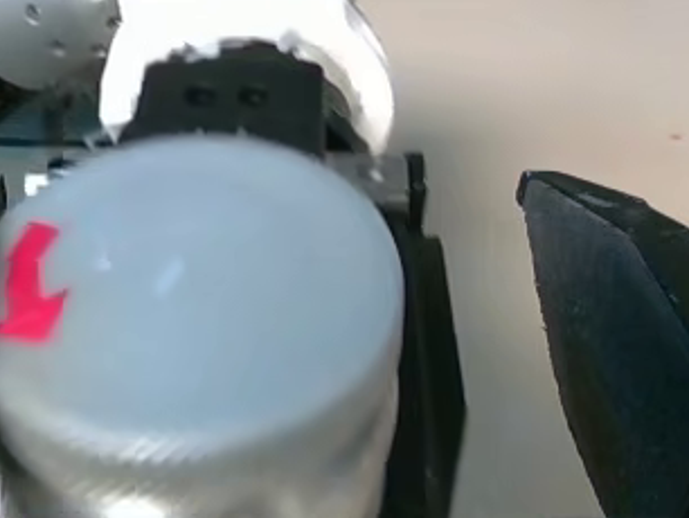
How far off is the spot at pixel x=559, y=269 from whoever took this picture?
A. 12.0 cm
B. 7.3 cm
A
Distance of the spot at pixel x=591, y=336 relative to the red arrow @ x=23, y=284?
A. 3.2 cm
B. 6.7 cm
B
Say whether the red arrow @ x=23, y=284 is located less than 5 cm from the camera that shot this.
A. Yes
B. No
B
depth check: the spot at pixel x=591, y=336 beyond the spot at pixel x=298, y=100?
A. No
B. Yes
A
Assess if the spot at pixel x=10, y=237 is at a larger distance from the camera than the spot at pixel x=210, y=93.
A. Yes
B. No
B
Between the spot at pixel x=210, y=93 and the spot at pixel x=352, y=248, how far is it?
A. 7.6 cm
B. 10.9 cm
A
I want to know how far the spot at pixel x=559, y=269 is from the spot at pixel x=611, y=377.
1.7 cm
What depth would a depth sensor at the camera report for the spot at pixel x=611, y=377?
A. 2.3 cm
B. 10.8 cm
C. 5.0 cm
B
